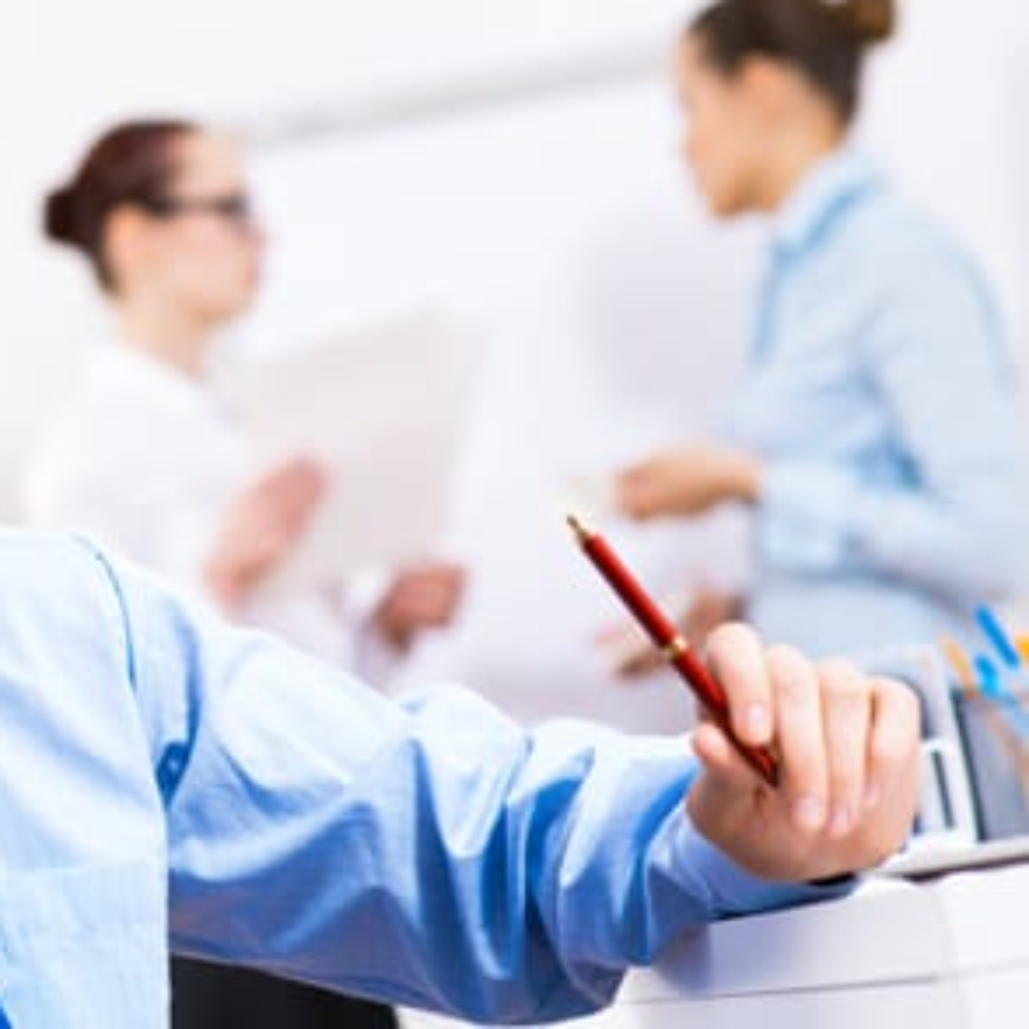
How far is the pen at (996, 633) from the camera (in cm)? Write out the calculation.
Edge pixels: (976, 607), (1021, 668)
Physical span across the line of sight ≈ 3.8 cm
Span in the image = √((1021 − 976)² + (668 − 607)²) = 76 px
Focal length ≈ 4780 px
Distance = focal length × physical span / span in the image = 4780 × 3.8 / 76 = 239.0 cm
